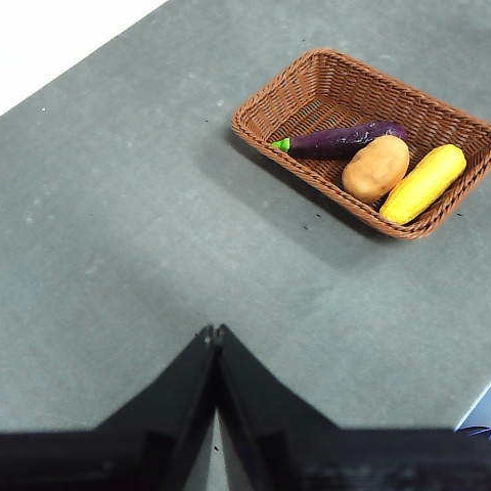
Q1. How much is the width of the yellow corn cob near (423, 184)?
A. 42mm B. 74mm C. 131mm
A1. A

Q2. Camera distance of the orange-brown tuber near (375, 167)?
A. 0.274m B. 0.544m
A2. B

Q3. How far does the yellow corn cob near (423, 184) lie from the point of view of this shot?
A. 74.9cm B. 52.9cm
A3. B

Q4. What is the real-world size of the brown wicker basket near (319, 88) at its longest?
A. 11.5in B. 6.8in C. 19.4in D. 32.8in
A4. A

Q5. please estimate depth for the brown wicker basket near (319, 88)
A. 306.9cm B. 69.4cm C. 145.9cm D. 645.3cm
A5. B

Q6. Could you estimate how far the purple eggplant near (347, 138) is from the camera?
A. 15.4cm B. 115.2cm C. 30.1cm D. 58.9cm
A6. D

